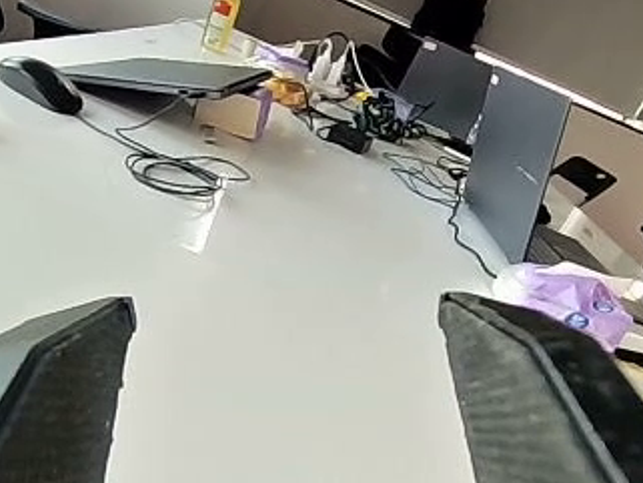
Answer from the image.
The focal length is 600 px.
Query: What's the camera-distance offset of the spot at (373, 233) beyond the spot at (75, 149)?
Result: 156 mm
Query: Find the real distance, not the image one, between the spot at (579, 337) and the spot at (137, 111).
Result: 780 mm
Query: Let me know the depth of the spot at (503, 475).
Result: 79 mm
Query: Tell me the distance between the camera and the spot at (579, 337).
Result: 76 mm
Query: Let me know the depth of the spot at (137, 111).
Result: 784 mm
